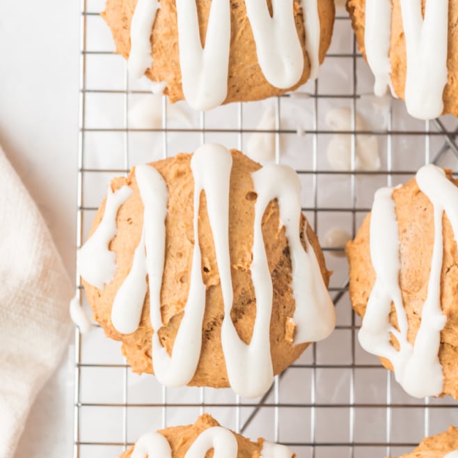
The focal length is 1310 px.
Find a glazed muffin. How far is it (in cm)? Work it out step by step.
Position in the image: (207, 271)
Opposite edges: (110, 189), (303, 349)
Apparent size = √((303 - 110)² + (349 - 189)²) = 251 px
True size ≈ 7.2 cm
Depth = focal length · true size / apparent size = 1310 · 7.2 / 251 = 37.6 cm
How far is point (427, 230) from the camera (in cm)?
37.4
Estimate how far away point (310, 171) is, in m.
0.44
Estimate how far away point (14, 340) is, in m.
0.44
